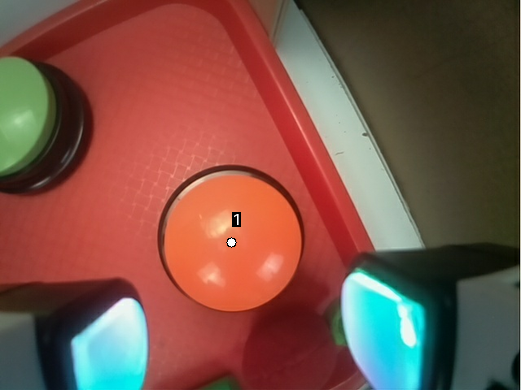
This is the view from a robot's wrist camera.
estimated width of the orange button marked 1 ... 7.6 cm
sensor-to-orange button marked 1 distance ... 13.4 cm
